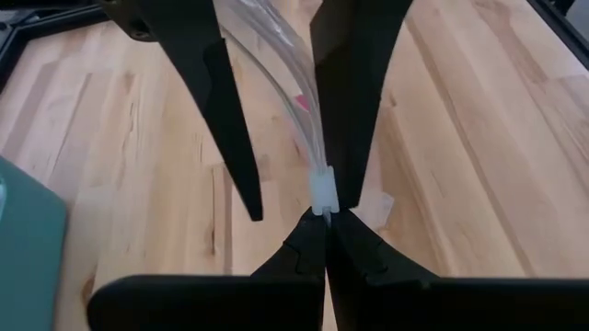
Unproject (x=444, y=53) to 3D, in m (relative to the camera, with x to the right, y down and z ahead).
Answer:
(0.165, -0.127, 0.329)

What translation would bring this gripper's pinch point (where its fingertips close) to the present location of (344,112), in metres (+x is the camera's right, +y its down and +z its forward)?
(0.004, -0.036, -0.021)

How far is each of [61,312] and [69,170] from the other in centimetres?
15.7

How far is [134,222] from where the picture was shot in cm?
29.0

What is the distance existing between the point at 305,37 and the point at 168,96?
18.7 centimetres

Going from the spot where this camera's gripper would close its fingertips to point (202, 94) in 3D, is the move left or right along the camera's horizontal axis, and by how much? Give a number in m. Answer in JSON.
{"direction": "left", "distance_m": 0.034}

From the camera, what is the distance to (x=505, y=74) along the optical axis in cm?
30.2

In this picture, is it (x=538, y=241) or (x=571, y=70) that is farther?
(x=571, y=70)

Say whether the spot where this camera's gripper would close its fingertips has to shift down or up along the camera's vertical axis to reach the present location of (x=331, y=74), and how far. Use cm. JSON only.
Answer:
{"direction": "up", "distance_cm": 5.0}

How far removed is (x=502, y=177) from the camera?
9.87 inches

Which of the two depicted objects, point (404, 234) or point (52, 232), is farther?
point (52, 232)

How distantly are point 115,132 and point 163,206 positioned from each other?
133mm

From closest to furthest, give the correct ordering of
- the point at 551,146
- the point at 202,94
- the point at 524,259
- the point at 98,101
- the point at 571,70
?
the point at 202,94 < the point at 524,259 < the point at 551,146 < the point at 571,70 < the point at 98,101

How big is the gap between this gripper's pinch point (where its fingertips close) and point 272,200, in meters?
0.170

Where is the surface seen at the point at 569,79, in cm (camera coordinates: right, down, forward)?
(26.4, -8.6, 28.6)

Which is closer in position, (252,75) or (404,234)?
(404,234)

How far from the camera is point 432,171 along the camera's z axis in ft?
0.867

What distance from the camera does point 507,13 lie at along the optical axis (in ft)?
1.128

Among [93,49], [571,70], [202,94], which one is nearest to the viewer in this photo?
[202,94]

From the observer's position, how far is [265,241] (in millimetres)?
259

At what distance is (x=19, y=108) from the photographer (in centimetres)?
41.1

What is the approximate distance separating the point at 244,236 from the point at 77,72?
37.7 cm

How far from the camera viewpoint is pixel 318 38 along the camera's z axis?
0.360 feet

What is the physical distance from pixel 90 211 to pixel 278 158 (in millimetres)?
202

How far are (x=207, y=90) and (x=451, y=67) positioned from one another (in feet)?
1.047

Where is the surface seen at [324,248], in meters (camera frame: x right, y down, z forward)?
(0.007, 0.019, 0.071)

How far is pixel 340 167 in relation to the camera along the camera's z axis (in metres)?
0.095
